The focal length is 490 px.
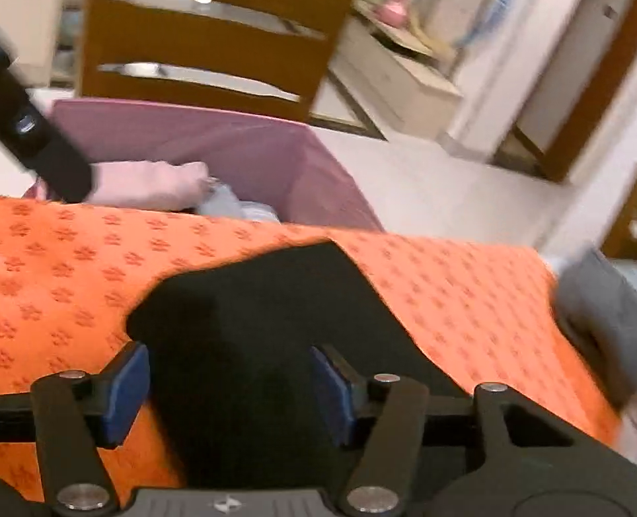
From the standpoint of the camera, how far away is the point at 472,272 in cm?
42.1

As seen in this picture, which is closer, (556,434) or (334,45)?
(556,434)

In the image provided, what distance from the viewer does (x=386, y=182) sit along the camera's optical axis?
221.4 centimetres

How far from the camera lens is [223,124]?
697mm

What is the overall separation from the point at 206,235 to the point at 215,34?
504 millimetres

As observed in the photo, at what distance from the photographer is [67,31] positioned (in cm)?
176.8

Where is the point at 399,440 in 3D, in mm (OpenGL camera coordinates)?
(14, -28, -74)

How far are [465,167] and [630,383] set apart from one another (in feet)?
8.430

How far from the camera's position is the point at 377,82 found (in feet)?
9.475

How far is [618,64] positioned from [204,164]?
3463 mm

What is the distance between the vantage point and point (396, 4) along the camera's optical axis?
2829mm

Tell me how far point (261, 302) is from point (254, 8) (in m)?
0.617

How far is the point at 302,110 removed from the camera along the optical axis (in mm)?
805

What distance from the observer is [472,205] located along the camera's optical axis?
2.422 m

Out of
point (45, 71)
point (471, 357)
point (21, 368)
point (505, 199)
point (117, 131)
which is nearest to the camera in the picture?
point (21, 368)

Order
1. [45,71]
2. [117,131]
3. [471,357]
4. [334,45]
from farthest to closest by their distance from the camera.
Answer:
[45,71]
[334,45]
[117,131]
[471,357]

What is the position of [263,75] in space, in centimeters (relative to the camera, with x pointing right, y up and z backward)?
(-8.3, 29.5, -75.5)

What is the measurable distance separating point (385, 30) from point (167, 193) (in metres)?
2.609

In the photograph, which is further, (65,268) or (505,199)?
(505,199)

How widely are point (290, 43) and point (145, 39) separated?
230 mm

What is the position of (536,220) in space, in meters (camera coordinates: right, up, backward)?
(1.270, 0.200, -2.648)

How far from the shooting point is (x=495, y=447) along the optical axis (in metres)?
0.071

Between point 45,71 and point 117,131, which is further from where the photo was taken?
point 45,71
